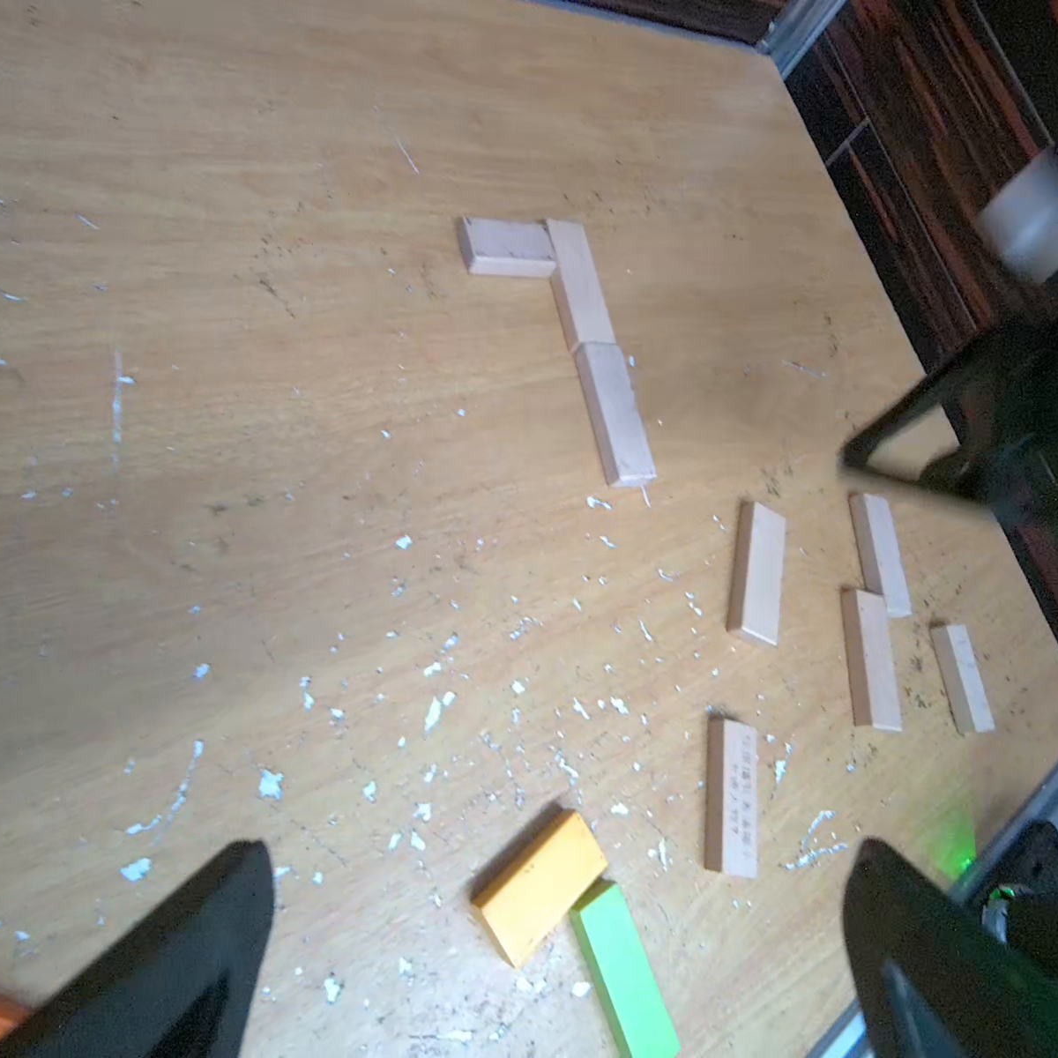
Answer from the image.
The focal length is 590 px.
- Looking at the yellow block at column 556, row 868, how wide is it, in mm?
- approximately 34 millimeters
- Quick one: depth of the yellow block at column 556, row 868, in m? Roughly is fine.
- approximately 0.27 meters
